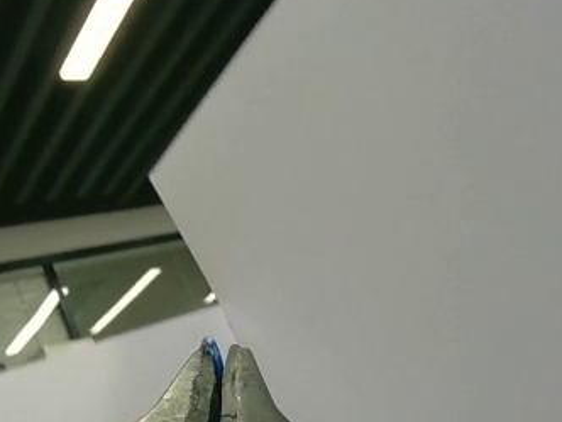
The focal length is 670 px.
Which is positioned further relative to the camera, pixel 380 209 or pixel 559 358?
pixel 380 209

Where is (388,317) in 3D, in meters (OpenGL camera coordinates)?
(0.135, -0.135, -0.842)

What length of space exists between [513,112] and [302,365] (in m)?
0.480

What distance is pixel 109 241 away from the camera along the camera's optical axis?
525.9 centimetres

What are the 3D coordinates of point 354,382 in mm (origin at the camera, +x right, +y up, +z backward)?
(101, -235, -909)

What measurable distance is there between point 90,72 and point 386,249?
3592mm

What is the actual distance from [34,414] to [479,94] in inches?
26.30

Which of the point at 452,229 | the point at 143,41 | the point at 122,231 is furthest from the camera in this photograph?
the point at 122,231

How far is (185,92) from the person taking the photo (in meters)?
4.599

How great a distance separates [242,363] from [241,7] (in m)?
4.234

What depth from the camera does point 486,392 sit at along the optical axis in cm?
76.0

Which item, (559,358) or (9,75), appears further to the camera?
(9,75)

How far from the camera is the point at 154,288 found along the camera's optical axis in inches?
207.75

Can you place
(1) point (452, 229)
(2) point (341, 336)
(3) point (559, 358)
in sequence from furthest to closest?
(2) point (341, 336)
(1) point (452, 229)
(3) point (559, 358)

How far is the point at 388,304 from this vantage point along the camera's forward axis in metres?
0.838

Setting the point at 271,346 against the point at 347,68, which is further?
the point at 271,346

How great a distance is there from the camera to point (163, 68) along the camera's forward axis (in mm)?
4278

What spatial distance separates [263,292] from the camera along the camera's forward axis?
3.286 feet

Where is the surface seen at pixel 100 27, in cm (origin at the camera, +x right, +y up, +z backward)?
(-100.8, 101.4, -379.3)

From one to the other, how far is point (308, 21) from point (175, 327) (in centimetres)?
48.4

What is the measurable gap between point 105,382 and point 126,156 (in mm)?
4206

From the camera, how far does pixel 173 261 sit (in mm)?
5521

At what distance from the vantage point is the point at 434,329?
794mm
